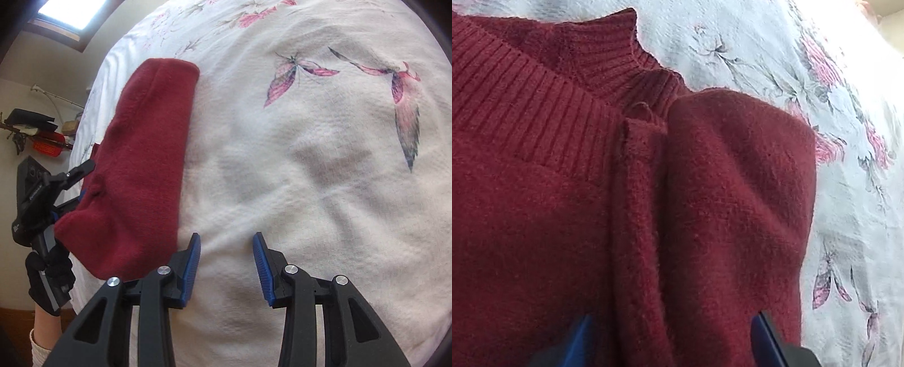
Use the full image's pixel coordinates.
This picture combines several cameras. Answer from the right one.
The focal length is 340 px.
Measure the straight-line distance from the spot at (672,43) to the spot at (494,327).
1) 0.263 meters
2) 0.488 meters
1
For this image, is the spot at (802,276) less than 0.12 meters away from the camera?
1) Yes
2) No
2
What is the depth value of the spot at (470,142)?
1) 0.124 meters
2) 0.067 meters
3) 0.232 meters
1
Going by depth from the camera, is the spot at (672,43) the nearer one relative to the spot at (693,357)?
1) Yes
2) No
2
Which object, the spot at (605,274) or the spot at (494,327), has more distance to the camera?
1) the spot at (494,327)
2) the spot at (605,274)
2
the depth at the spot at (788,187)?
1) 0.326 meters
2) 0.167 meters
2
